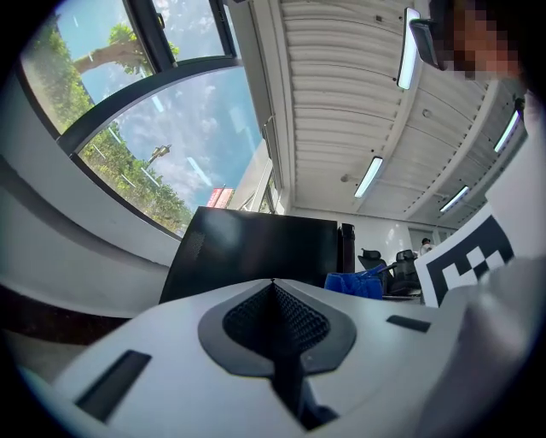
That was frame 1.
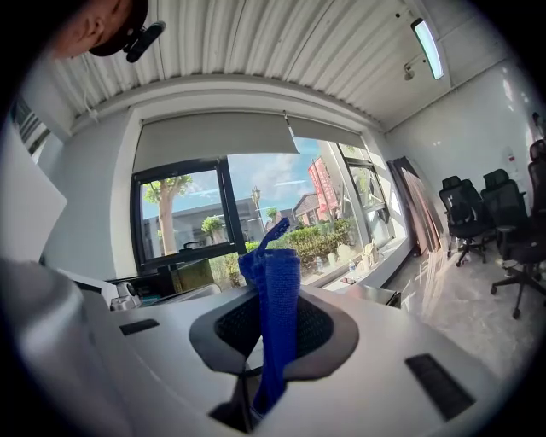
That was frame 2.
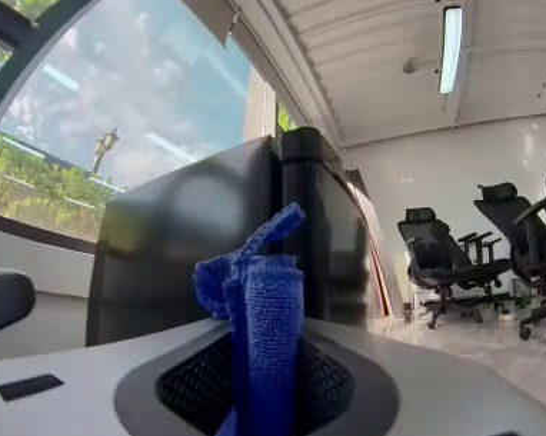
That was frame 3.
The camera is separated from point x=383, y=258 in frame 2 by 136 cm.
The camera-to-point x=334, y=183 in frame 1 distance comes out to 307 cm.
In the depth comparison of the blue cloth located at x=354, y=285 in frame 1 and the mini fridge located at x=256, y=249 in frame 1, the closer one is the blue cloth.
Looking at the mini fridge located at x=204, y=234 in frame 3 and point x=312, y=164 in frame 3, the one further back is the mini fridge located at x=204, y=234 in frame 3.
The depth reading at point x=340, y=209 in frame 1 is 367 cm.
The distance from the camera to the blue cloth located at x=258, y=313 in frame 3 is 8 cm.
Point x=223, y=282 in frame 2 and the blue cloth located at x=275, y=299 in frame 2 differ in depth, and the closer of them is the blue cloth located at x=275, y=299 in frame 2.
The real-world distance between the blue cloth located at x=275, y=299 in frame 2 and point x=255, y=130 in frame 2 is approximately 158 cm.
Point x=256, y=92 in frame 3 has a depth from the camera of 200 cm.
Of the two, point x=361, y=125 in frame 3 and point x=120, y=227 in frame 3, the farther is point x=361, y=125 in frame 3.
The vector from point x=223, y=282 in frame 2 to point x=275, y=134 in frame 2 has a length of 162 cm.
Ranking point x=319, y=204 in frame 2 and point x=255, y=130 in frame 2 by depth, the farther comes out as point x=319, y=204 in frame 2.
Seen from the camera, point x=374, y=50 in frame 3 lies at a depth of 204 cm.
